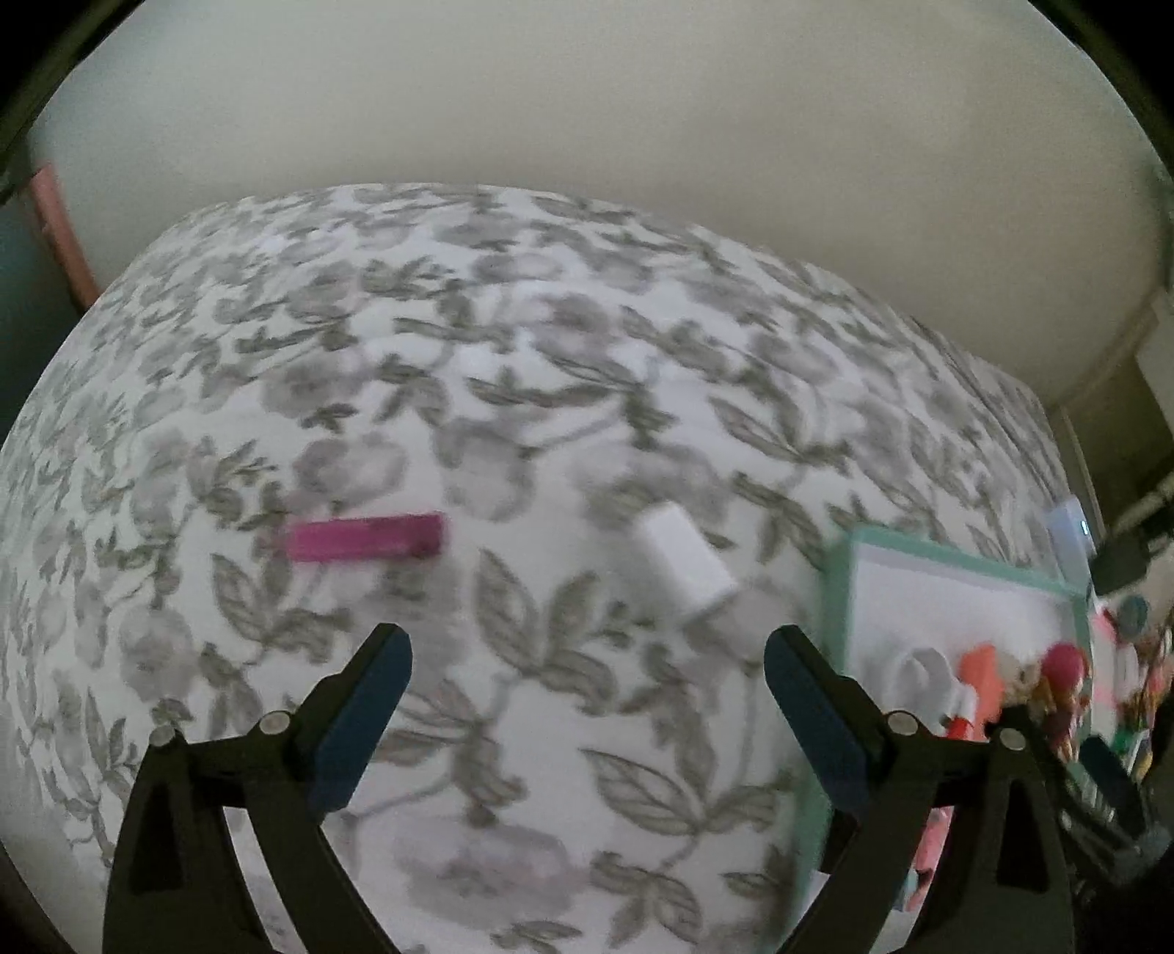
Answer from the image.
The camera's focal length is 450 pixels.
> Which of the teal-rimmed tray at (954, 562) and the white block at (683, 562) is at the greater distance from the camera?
Farther: the teal-rimmed tray
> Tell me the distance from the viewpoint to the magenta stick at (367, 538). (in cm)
18.9 cm from the camera.
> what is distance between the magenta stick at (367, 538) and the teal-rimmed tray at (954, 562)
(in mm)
My estimate is 314 mm.
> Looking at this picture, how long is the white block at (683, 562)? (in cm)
Best guess, 4.4 cm.
